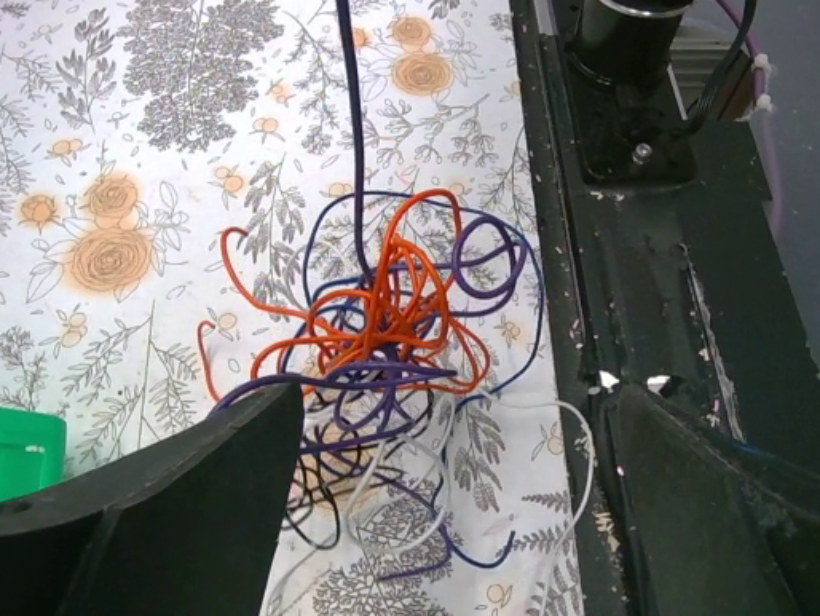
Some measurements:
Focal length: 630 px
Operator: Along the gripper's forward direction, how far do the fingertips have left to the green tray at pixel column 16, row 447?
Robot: 1.5 in
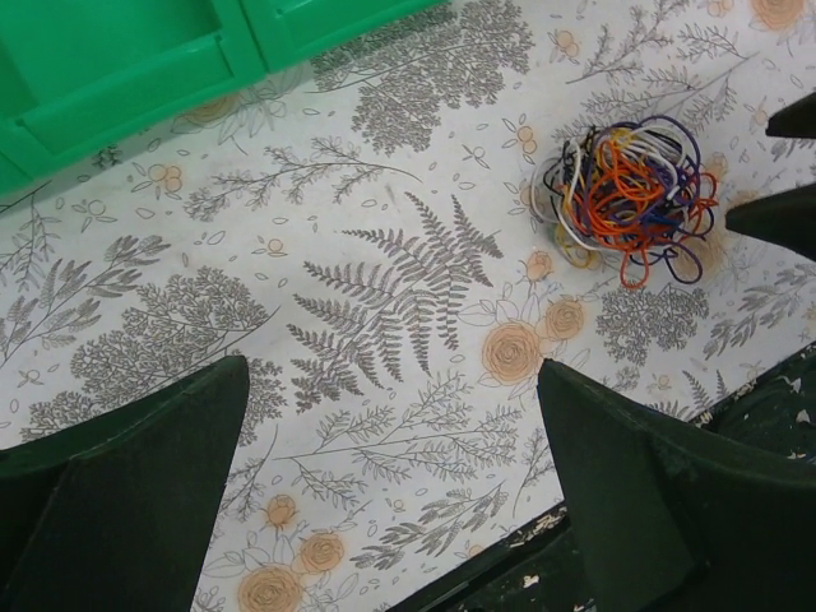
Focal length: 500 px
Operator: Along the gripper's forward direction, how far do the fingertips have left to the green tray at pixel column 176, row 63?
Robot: 5.6 in
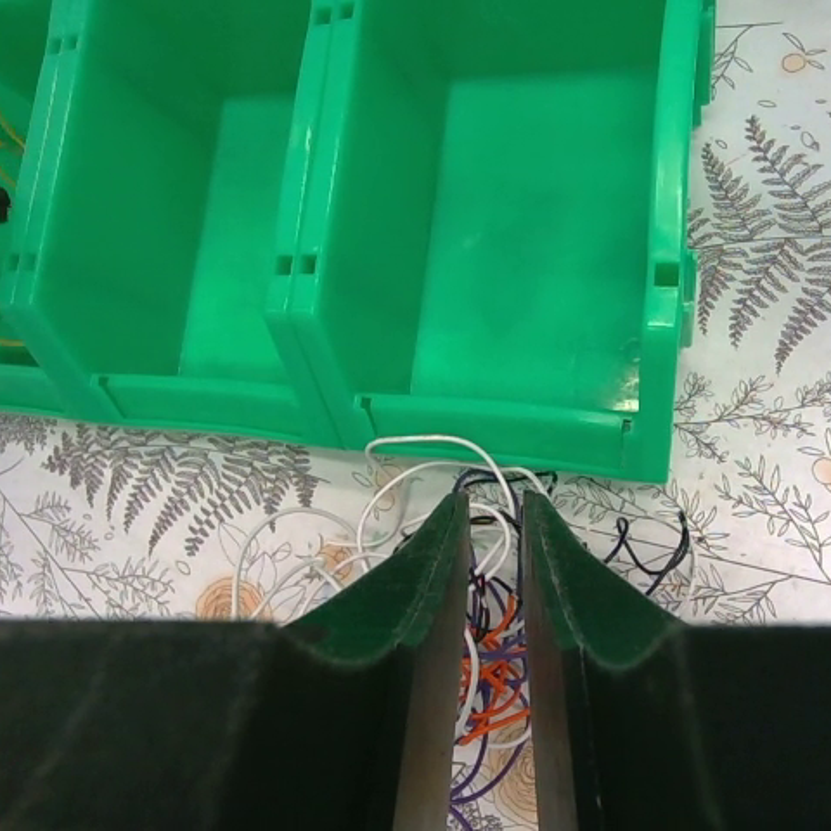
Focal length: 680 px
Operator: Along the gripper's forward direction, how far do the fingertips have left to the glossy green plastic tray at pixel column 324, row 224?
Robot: 4.2 in
